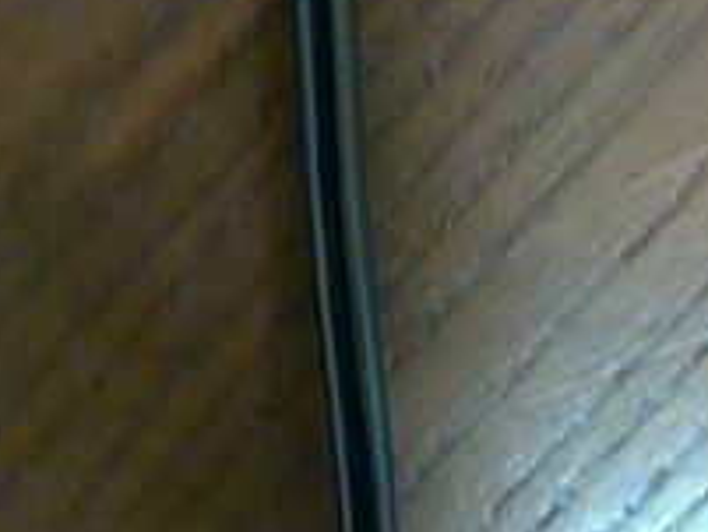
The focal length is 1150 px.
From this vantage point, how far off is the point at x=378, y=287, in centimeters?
around 8.8 cm
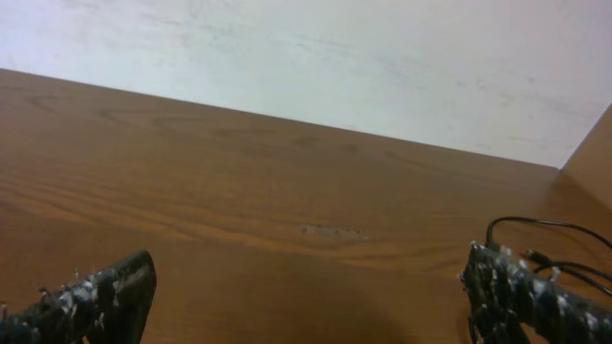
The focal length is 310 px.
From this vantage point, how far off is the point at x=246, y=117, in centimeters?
around 58.9 cm
